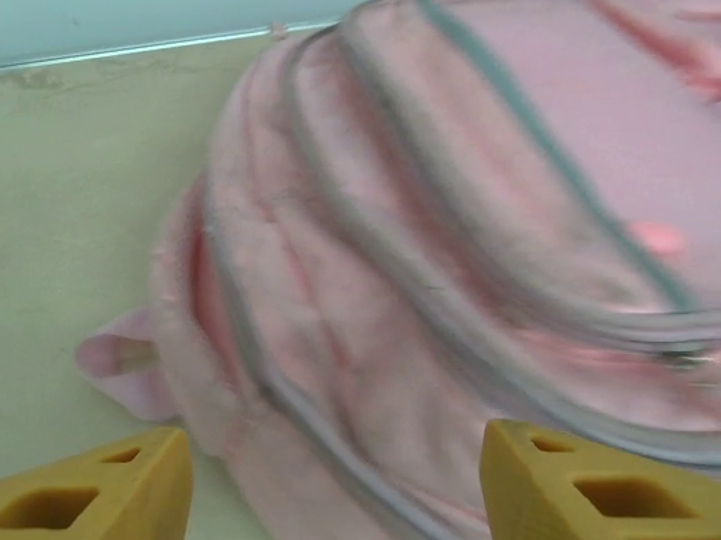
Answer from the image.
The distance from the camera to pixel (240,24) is 476 mm.
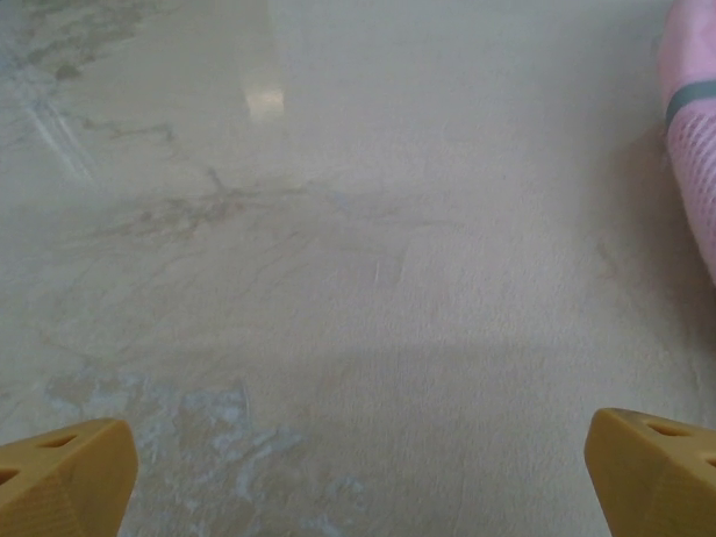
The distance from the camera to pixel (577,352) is 159 mm.
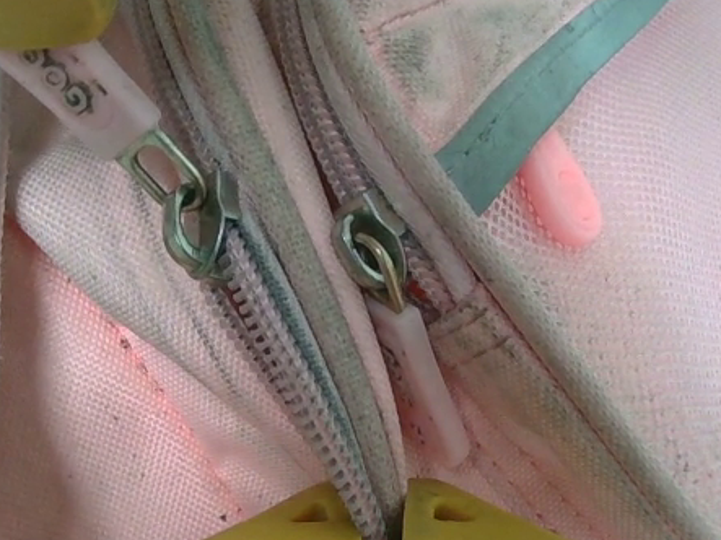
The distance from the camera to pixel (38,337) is 86 mm.
